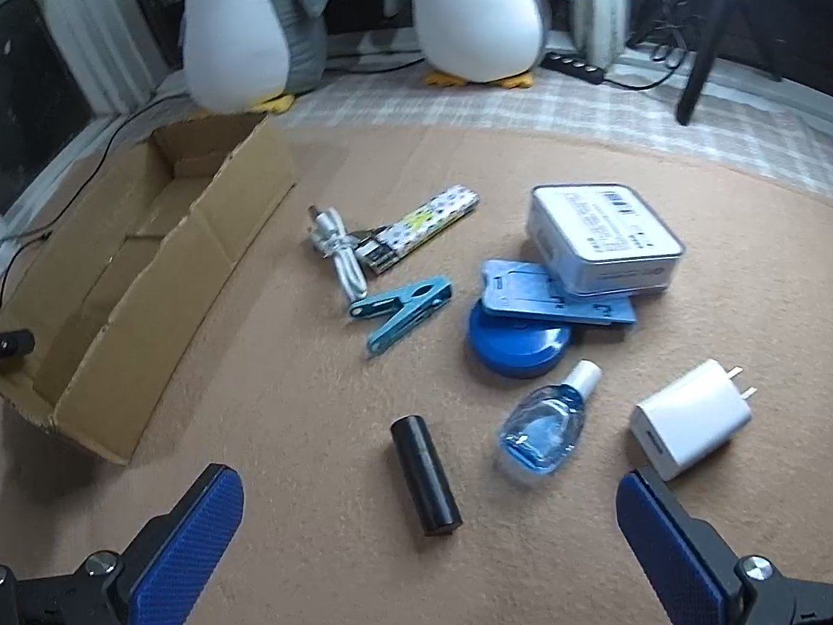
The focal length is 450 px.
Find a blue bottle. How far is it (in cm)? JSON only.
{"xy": [540, 434], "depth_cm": 18.5}
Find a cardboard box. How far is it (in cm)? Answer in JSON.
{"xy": [189, 190], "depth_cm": 35.2}
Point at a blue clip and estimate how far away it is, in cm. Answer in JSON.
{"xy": [419, 299], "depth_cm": 23.4}
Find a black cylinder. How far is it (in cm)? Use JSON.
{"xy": [427, 483], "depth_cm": 18.0}
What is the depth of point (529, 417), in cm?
19.2
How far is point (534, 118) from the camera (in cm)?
33.8
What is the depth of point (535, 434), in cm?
18.6
